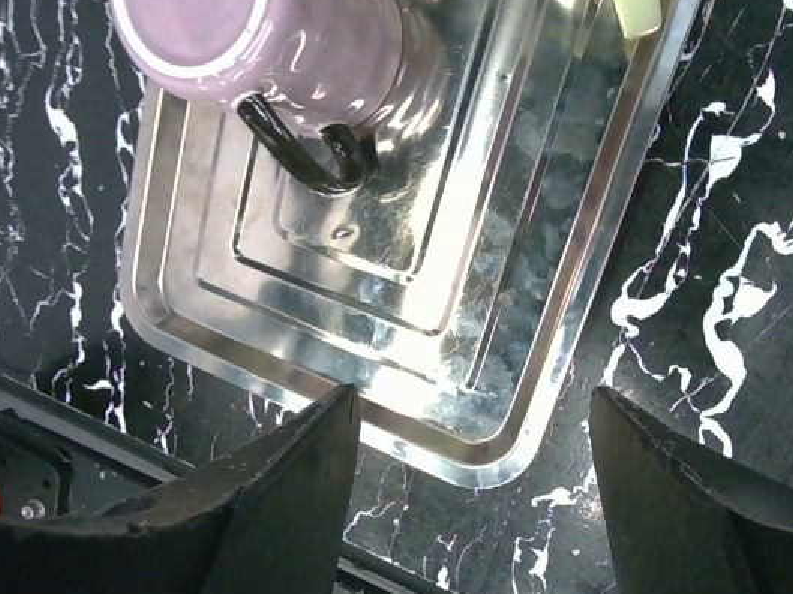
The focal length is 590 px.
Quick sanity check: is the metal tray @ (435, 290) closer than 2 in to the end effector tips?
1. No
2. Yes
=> 1.
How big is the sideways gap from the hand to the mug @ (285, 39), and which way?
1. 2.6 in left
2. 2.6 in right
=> 1.
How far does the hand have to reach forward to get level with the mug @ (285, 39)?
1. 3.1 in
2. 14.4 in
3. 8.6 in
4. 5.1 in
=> 4.
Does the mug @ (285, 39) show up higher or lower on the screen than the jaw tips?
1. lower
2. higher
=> 2.
